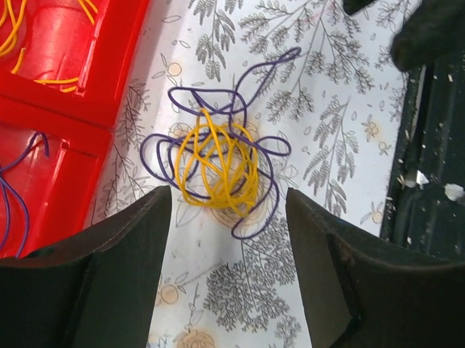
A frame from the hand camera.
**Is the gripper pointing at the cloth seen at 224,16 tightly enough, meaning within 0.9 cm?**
no

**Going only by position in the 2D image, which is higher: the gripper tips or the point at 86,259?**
the gripper tips

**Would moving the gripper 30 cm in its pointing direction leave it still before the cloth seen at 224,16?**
no

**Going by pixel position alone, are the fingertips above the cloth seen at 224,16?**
no

